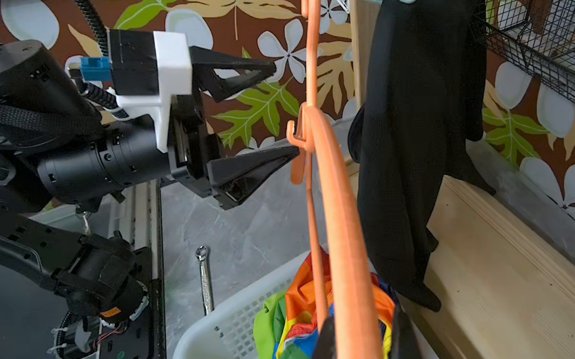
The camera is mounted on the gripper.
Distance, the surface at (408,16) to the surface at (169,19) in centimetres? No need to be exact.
approx 53 cm
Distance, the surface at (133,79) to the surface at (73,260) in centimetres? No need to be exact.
approx 37 cm
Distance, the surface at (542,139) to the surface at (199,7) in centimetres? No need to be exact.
approx 70 cm
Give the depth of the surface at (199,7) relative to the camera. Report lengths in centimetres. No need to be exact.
The surface at (199,7) sits about 62 cm away.
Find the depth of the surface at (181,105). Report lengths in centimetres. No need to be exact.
Around 29 cm.
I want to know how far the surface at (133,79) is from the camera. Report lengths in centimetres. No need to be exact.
Estimated at 22 cm.
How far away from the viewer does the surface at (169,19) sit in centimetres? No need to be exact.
It's 62 cm away.
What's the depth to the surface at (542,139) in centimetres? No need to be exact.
It's about 55 cm away.
